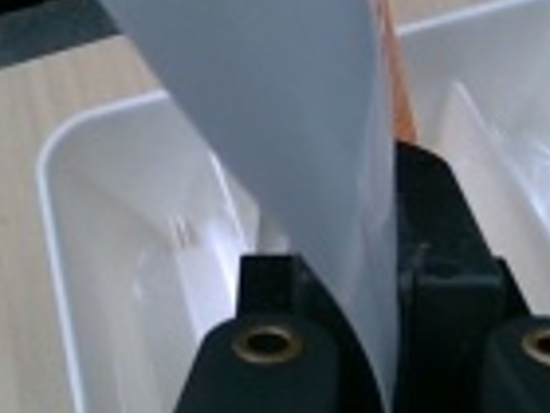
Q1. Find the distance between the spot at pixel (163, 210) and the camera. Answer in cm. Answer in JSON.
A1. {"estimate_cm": 37.7}

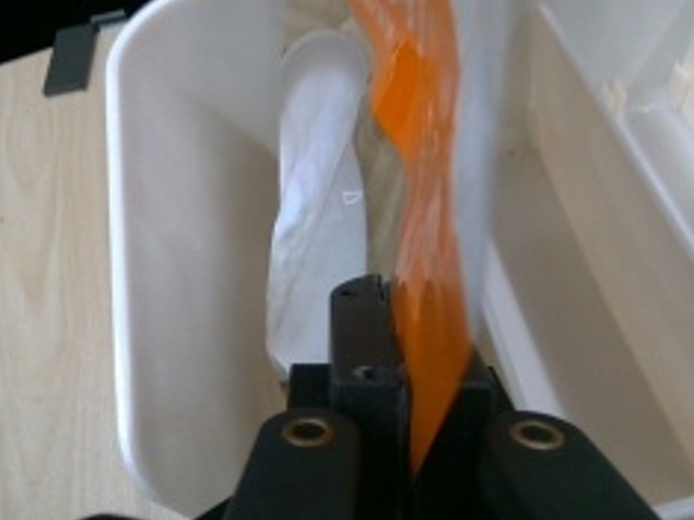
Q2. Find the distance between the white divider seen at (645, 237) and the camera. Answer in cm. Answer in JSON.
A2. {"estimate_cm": 17.0}

